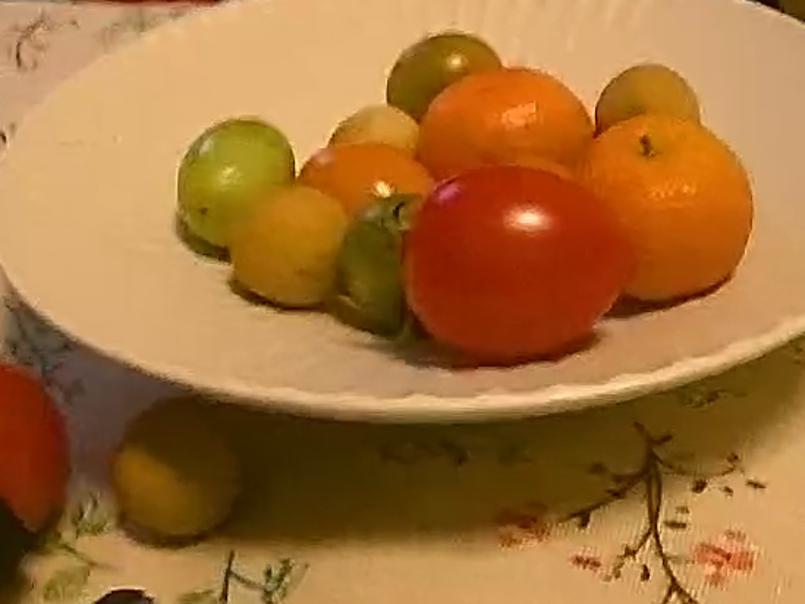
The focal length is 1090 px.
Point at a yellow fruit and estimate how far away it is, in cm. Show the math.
Location: (648, 88)
Opposite edges: (599, 99), (693, 91)
Apparent span = √((693 - 599)² + (99 - 91)²) = 94 px
Real span ≈ 2.3 cm
Depth = focal length × real span / apparent span = 1090 × 2.3 / 94 = 26.7 cm
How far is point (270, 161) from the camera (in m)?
0.23
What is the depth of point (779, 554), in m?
0.18
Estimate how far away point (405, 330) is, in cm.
20.8
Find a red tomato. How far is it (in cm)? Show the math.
Location: (511, 267)
Opposite edges: (403, 263), (631, 263)
Apparent span = 631 - 403 = 228 px
Real span ≈ 3.8 cm
Depth = focal length × real span / apparent span = 1090 × 3.8 / 228 = 18.2 cm
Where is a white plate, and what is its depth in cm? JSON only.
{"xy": [78, 201], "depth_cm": 23.2}
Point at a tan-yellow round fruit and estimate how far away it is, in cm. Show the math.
Location: (291, 233)
Opposite edges: (273, 302), (299, 183)
Apparent span = √((299 - 273)² + (302 - 183)²) = 122 px
Real span ≈ 2.5 cm
Depth = focal length × real span / apparent span = 1090 × 2.5 / 122 = 22.3 cm
